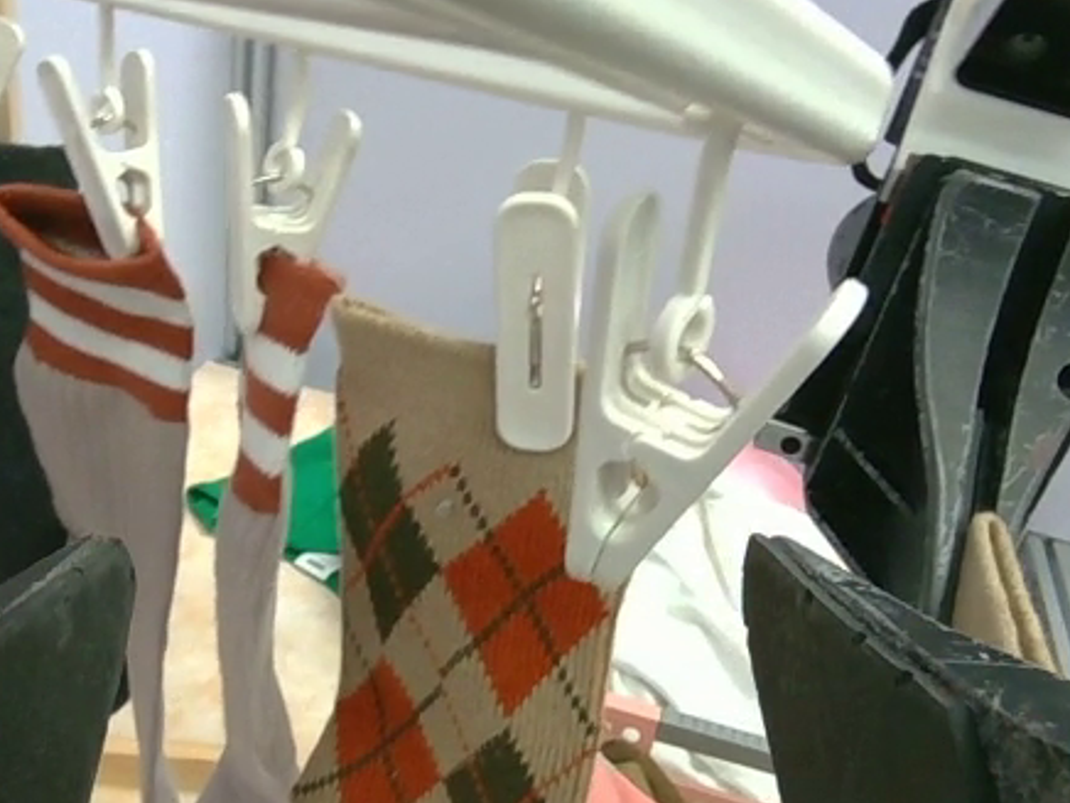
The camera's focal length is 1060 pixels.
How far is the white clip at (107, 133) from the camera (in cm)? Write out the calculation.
Real span ≈ 2.6 cm
Edges: (67, 150), (156, 115)
Span in pixels = √((156 − 67)² + (150 − 115)²) = 96 px
Depth = focal length × real span ÷ span in pixels = 1060 × 2.6 ÷ 96 = 28.7 cm
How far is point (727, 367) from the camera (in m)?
0.92
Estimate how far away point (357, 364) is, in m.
0.23
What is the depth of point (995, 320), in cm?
26.2
